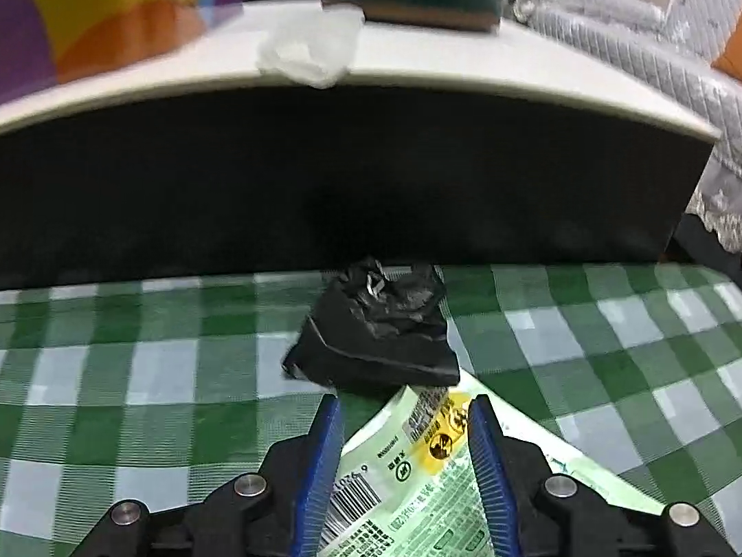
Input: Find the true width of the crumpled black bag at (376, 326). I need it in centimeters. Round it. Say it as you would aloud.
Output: Six centimetres
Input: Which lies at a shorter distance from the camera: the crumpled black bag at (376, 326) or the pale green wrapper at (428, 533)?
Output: The pale green wrapper
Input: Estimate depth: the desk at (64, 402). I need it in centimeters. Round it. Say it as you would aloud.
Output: Thirteen centimetres
